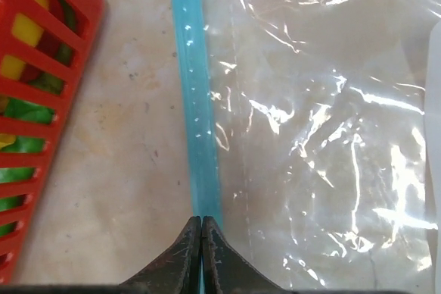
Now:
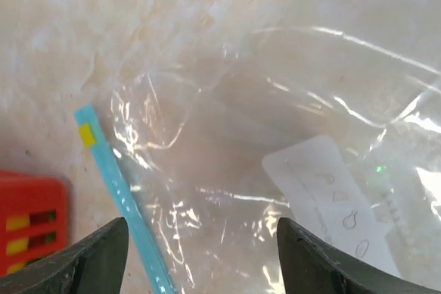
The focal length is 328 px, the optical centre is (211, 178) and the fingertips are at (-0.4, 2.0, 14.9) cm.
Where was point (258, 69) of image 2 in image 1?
out of view
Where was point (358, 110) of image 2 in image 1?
out of view
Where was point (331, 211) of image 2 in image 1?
out of view
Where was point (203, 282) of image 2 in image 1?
[265, 184]
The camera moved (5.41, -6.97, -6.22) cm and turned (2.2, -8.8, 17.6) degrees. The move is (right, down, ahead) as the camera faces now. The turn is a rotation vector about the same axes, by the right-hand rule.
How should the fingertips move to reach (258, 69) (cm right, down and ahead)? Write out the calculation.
In image 1: out of view, so can't triangulate
Estimated depth ~ 18.6 cm
Right of the camera = (x - centre x) * depth / focal length = (258 - 211) * 18.6 / 328 = 2.7 cm
Down from the camera = (y - centre y) * depth / focal length = (69 - 178) * 18.6 / 328 = -6.2 cm
From the fingertips = (right, down, depth) - fingertips = (2.7, -6.2, 18.6) - (-0.4, 2.0, 14.9) = (3.1, -8.2, 3.7) cm
Is that point where the fingertips would close? no
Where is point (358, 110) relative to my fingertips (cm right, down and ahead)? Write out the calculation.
In image 1: out of view, so can't triangulate
Estimated depth ~ 17.0 cm
Right of the camera = (x - centre x) * depth / focal length = (358 - 211) * 17.0 / 328 = 7.6 cm
Down from the camera = (y - centre y) * depth / focal length = (110 - 178) * 17.0 / 328 = -3.5 cm
From the fingertips = (right, down, depth) - fingertips = (7.6, -3.5, 17.0) - (-0.4, 2.0, 14.9) = (8.0, -5.5, 2.1) cm
Is that point where the fingertips would close? no
